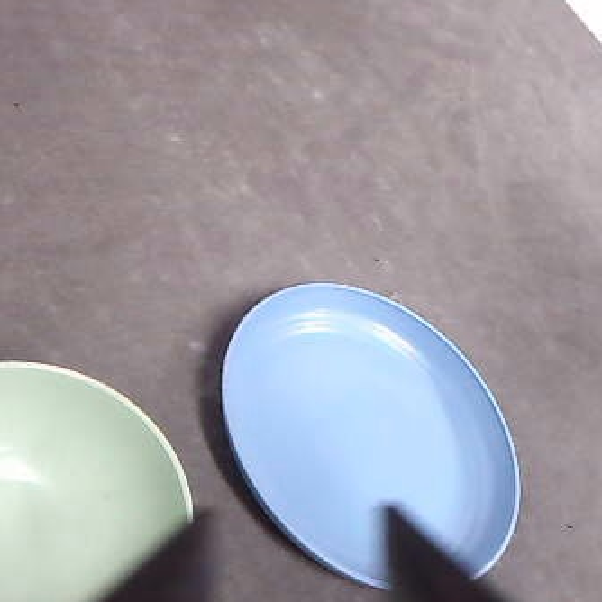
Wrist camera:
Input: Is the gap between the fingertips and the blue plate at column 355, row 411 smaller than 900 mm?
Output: Yes.
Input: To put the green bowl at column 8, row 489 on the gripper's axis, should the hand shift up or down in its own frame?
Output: down
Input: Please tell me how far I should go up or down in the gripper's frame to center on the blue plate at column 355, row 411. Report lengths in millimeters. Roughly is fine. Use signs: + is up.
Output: -148
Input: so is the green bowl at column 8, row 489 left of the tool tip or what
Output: Yes.
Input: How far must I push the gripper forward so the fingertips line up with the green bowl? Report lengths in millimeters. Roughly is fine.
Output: 224
